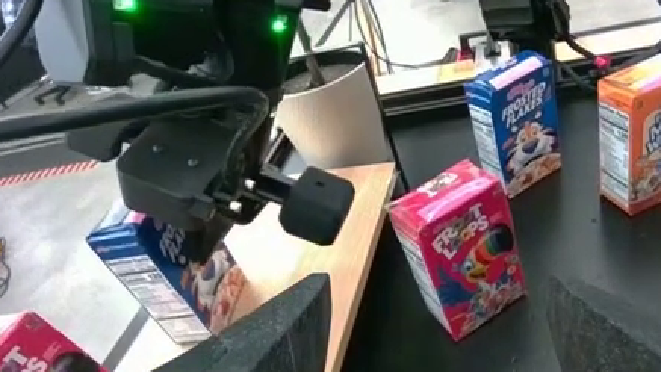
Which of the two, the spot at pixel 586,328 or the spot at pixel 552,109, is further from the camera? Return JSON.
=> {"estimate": "spot at pixel 552,109"}
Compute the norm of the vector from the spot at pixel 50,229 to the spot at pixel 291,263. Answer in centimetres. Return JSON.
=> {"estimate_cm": 281.3}
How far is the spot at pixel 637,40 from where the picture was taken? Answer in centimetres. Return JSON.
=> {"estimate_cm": 63.2}
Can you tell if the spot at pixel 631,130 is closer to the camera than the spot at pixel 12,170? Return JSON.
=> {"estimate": true}
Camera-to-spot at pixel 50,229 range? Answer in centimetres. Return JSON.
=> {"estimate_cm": 285.0}
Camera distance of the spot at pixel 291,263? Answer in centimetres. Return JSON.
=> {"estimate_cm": 45.2}
